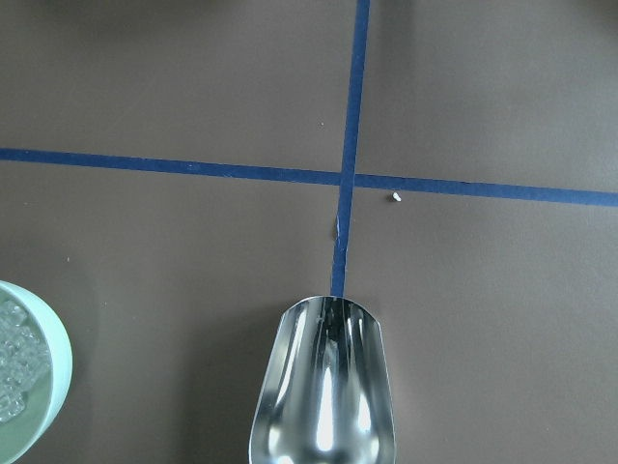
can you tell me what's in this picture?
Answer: a shiny metal scoop over a grey-brown surface with crossing blue lines, next to a pale green bowl of clear, lumpy stuff.
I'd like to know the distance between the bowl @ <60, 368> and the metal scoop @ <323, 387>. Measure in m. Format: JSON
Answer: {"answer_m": 0.186}
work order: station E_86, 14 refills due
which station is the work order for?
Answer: it's for station E_86.
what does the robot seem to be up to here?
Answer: probably scooping stuff from a container
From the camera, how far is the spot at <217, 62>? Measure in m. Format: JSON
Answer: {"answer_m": 0.352}
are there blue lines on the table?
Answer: yes, there are
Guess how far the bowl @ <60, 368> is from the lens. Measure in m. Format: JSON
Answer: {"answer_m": 0.315}
